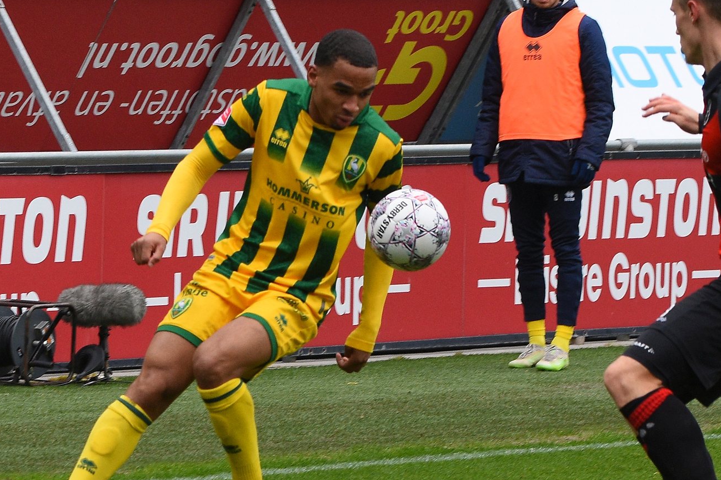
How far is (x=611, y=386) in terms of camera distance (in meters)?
9.43

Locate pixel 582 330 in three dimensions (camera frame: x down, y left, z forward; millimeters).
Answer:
(637, -1564, 23431)

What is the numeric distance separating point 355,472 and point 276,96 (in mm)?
3362

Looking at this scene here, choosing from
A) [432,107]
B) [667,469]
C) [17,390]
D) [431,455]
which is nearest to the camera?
[667,469]

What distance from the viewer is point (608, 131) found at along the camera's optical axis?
20.4 meters

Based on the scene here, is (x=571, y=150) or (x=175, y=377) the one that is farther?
(x=571, y=150)

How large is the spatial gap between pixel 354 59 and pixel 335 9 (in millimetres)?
17505

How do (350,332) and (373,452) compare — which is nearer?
(373,452)

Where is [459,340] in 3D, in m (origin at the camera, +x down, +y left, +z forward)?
(0.69, -0.67, 22.66)

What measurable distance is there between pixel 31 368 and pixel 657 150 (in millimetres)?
6136

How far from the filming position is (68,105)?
2743cm

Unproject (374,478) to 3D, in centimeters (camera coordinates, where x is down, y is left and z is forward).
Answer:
(101, -6, 1407)

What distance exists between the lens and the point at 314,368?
21152 mm

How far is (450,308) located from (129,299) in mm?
3782

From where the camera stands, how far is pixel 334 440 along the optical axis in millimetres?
15953

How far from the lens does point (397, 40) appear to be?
29382 millimetres

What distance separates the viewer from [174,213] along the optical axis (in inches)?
429

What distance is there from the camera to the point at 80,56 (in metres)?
26.7

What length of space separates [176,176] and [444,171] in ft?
37.3

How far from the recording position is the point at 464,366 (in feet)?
70.0

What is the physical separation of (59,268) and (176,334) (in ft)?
31.3

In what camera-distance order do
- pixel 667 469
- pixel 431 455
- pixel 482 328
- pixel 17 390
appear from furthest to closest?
pixel 482 328, pixel 17 390, pixel 431 455, pixel 667 469

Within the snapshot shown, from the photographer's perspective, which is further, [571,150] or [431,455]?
[571,150]
